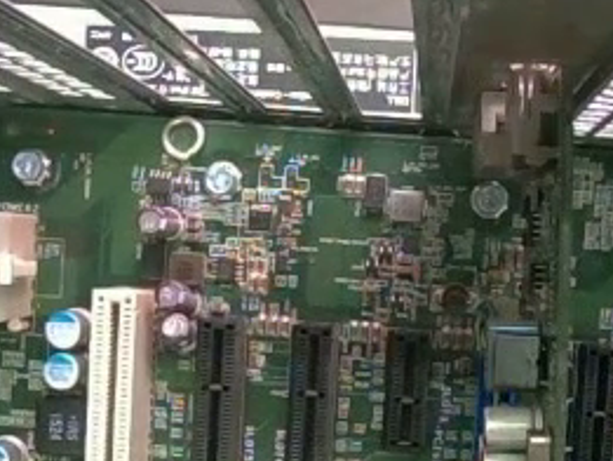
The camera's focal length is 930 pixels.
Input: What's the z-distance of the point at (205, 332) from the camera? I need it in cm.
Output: 20.3 cm
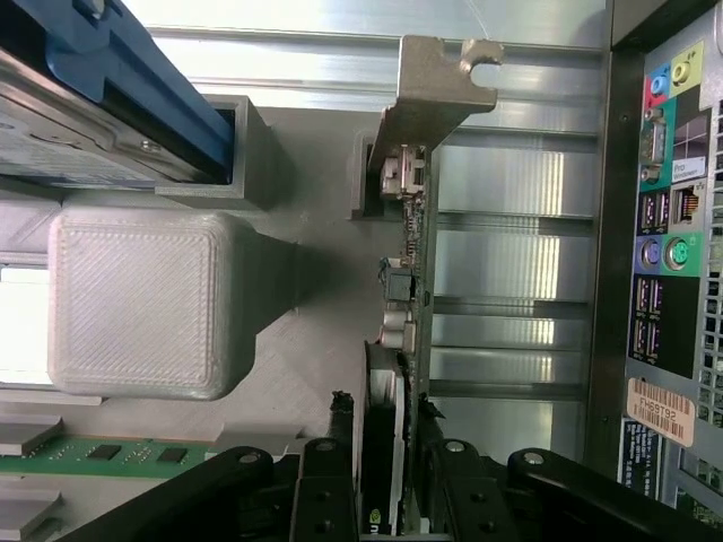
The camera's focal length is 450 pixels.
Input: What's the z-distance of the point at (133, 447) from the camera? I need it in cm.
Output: 19.7 cm
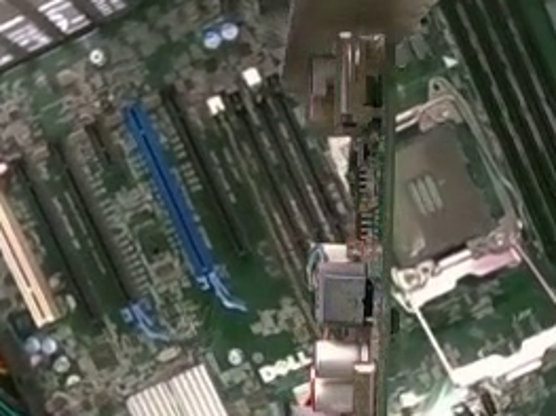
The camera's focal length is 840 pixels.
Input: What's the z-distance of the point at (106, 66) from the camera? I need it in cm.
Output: 42.1 cm
